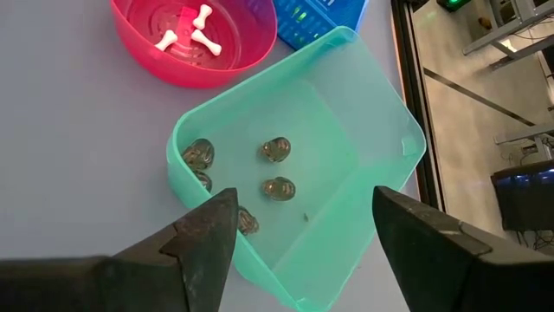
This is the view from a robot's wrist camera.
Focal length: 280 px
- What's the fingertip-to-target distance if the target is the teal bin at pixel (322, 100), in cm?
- 19.4 centimeters from the fingertips.
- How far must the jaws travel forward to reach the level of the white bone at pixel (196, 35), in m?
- 0.143 meters forward.
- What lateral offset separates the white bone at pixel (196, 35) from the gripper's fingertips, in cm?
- It comes to 7.3 centimeters left.
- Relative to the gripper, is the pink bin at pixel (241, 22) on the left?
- Yes.
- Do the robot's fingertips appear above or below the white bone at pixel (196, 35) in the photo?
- In the photo, the robot's fingertips are below the white bone at pixel (196, 35).
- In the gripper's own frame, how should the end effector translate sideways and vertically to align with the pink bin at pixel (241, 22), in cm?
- It's 4.2 centimeters left and 7.8 centimeters up in the gripper's frame.
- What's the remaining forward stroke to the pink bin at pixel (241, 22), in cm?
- Something like 17.3 centimeters.
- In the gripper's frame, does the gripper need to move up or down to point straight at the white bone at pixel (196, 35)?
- Go up.
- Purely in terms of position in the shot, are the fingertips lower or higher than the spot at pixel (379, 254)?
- The fingertips are higher in the shot.
